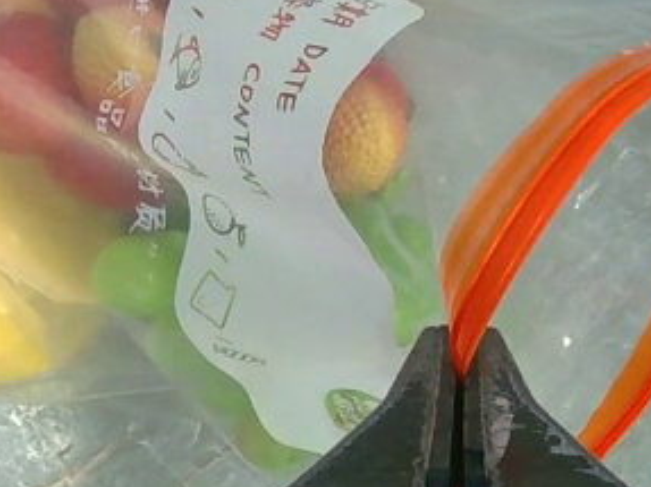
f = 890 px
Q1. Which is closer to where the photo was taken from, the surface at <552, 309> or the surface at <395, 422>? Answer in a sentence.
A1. The surface at <395, 422> is closer to the camera.

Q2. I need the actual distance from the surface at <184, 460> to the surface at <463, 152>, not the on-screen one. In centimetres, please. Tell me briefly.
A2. Roughly 16.5 cm in a straight line.

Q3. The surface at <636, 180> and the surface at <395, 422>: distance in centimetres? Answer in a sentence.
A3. My estimate is 32.5 cm.

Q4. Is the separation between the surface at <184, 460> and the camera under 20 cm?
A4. no

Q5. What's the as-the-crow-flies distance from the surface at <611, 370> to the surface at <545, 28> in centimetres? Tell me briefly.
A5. ~16.0 cm

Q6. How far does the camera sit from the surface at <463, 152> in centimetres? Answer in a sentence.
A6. That's 36.3 cm.

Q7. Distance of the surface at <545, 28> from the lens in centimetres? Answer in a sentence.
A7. I'd say 37.3 cm.

